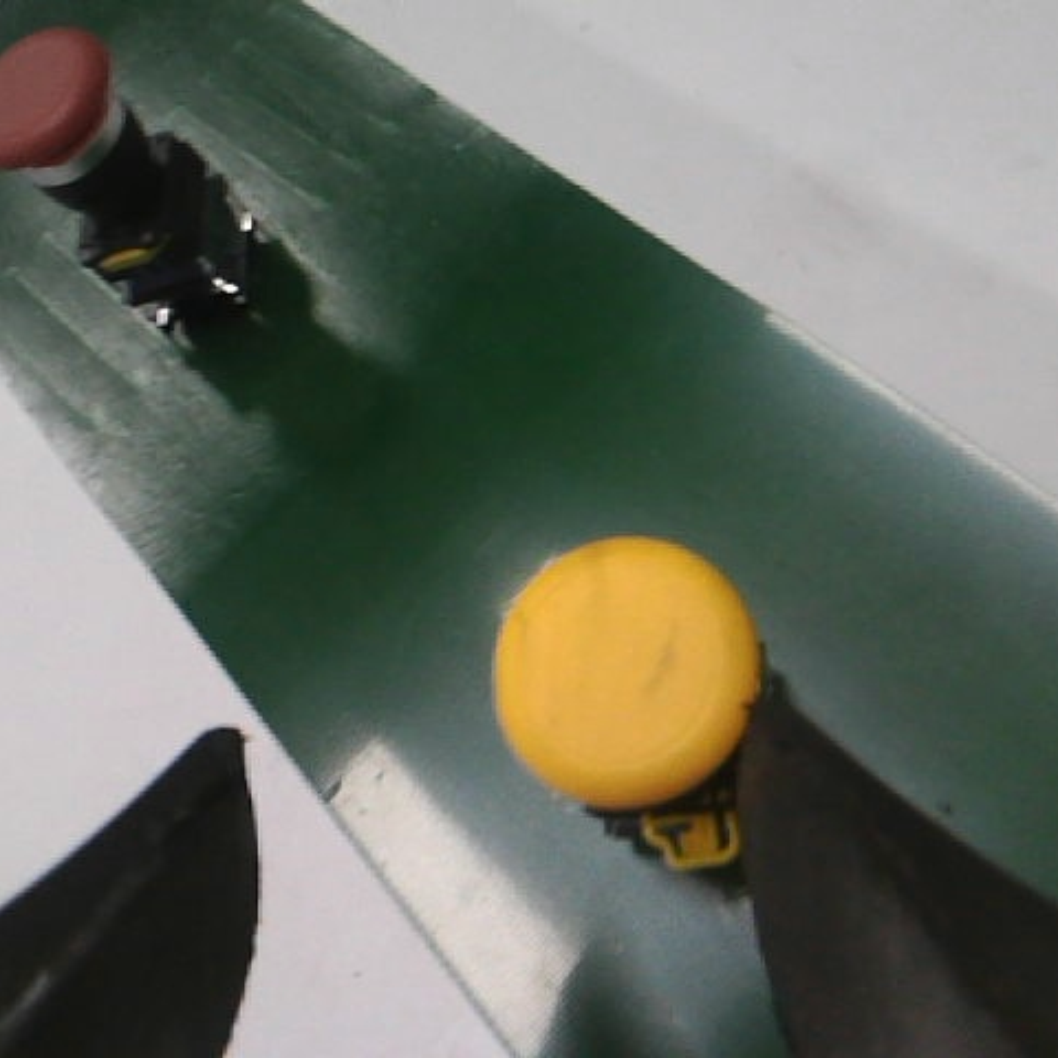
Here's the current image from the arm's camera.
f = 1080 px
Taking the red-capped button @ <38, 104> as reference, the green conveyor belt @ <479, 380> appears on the right side in the photo.
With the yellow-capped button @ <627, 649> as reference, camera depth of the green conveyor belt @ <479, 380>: farther.
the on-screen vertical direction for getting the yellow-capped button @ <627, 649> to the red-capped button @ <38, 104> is up
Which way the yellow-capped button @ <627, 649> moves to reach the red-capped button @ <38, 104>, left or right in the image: left.
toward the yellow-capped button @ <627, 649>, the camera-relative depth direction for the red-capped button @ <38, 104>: closer
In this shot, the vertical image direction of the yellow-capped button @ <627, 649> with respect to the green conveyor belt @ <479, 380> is down.
